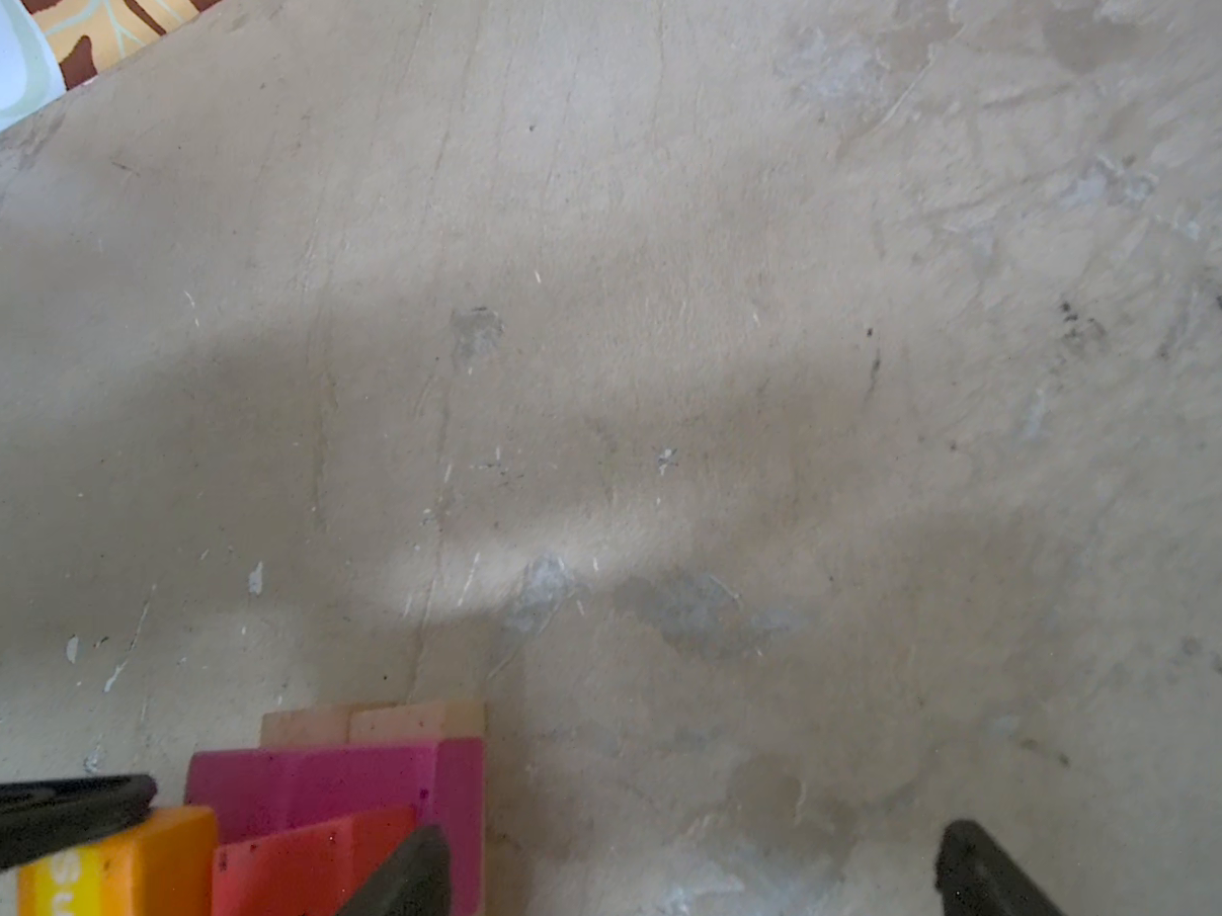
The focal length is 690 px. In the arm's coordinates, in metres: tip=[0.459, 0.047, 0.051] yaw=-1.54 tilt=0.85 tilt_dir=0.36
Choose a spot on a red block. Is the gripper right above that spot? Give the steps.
Red block: pixel (290, 876)
Going straight down, the gripper lands at: (751, 826)
Error right in the picture ~ -0.063 m
Error up in the picture ~ -0.003 m
Picture right, in the arm's axes = (cos(yaw), sin(yaw)) = (cos(-1.54), sin(-1.54)) = (0.031, -1.000)
Picture up, in the arm's axes = (-sin(yaw), cos(yaw)) = (1.000, 0.031)
Move = error right * picture right + error up * picture up = -0.063 * (0.031, -1.000) + (-0.003) * (1.000, 0.031) = (-0.005, 0.063) m
Goal = tip + move = (0.459, 0.047) + (-0.005, 0.063) = (0.454, 0.110) m
Length of the move = sqrt((-0.005)**2 + 0.063**2) = 0.063 m
Lined up (within 0.02 m)? 0.063 >= 0.02, so no
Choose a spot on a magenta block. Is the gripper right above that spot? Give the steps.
Magenta block: pixel (269, 792)
Going straight down, the gripper lands at: (751, 826)
Error right in the picture ~ -0.086 m
Error up in the picture ~ 0.007 m
Picture right, in the arm's axes = (cos(yaw), sin(yaw)) = (cos(-1.54), sin(-1.54)) = (0.031, -1.000)
Picture up, in the arm's axes = (-sin(yaw), cos(yaw)) = (1.000, 0.031)
Move = error right * picture right + error up * picture up = -0.086 * (0.031, -1.000) + 0.007 * (1.000, 0.031) = (0.004, 0.086) m
Goal = tip + move = (0.459, 0.047) + (0.004, 0.086) = (0.463, 0.133) m
Length of the move = sqrt(0.004**2 + 0.086**2) = 0.086 m
Lined up (within 0.02 m)? 0.086 >= 0.02, so no
